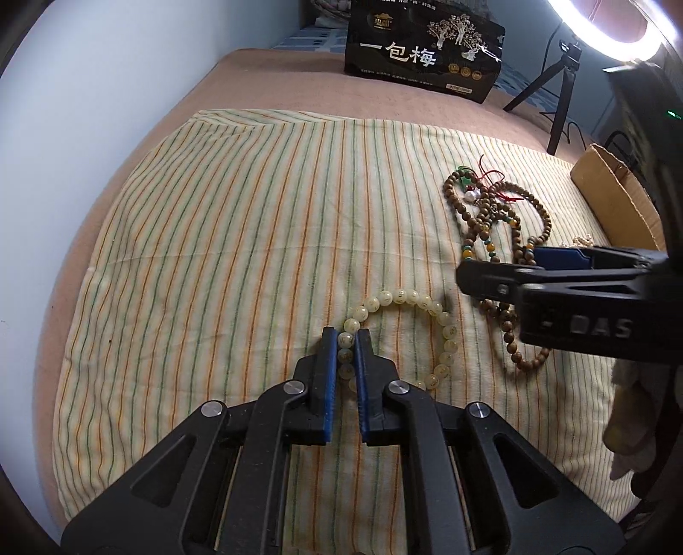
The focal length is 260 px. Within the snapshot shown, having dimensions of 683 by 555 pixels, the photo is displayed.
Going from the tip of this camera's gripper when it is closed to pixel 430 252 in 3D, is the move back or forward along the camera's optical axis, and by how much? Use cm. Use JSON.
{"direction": "forward", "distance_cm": 2.1}

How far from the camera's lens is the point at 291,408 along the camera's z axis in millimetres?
71

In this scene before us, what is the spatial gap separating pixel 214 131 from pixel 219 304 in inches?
6.58

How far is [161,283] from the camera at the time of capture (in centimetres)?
12.5

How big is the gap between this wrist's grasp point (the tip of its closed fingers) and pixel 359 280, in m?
0.03

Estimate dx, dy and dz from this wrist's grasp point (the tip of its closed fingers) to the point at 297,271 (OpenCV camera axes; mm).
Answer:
(-23, -34, 7)

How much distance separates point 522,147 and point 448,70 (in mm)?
157

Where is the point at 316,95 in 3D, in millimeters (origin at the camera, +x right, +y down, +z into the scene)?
(-29, -197, 251)

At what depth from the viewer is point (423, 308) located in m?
0.13

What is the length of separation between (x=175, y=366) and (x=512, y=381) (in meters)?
0.18

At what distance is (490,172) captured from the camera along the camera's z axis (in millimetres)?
204

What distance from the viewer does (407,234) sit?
0.16 m

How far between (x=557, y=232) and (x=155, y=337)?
30.8 centimetres

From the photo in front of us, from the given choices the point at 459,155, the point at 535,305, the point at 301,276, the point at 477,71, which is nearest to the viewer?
the point at 535,305

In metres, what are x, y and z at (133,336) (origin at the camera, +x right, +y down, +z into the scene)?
(-0.116, 0.037, 0.109)

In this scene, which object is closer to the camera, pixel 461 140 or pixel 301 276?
pixel 301 276

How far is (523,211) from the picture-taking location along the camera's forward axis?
0.599 feet

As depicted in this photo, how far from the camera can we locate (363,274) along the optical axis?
0.458ft

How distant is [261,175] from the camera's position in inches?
6.61

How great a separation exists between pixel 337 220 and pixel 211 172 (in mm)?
103

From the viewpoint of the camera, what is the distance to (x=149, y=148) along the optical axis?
0.603 feet

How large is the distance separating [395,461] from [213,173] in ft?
0.69

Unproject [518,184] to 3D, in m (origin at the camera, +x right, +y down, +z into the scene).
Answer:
(0.171, -0.083, 0.203)

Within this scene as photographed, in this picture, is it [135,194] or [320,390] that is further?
[135,194]

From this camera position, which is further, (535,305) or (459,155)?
(459,155)

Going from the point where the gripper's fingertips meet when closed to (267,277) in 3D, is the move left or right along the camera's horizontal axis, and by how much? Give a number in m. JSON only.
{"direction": "left", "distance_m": 0.039}

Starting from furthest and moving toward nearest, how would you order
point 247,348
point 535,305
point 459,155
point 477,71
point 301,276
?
point 477,71 > point 459,155 > point 301,276 > point 247,348 > point 535,305
